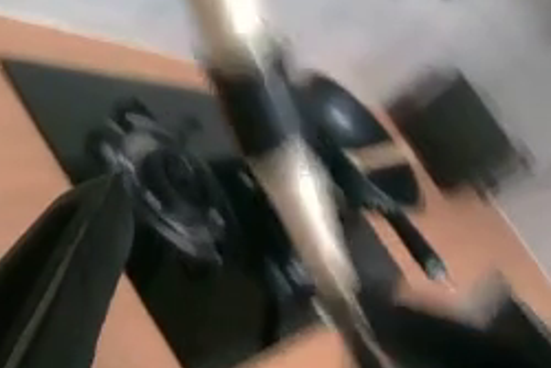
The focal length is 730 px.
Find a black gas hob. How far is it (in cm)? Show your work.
Location: (212, 269)
Edge pixels: (103, 76), (268, 349)
Apparent size = √((268 − 103)² + (349 − 76)²) = 319 px
Physical size ≈ 38.0 cm
Distance = focal length × physical size ÷ apparent size = 730 × 38.0 ÷ 319 = 87.0 cm
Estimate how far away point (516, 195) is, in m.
2.095
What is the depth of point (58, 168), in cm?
68.8
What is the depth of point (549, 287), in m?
2.054
